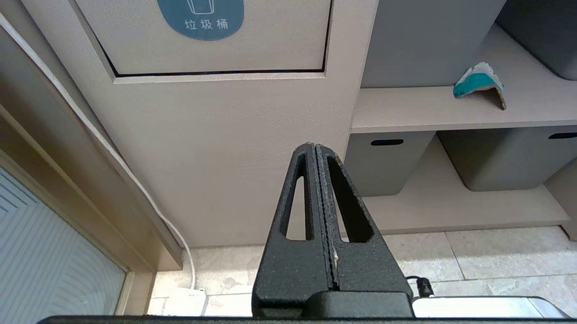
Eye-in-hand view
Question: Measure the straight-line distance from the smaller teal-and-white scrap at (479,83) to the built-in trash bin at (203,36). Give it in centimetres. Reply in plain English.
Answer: It comes to 52.7 centimetres.

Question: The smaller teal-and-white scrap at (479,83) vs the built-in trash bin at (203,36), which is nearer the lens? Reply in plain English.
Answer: The built-in trash bin is the nearer one.

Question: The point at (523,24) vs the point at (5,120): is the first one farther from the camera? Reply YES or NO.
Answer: YES

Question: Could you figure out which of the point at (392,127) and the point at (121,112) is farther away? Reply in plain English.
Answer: The farther one is the point at (392,127).

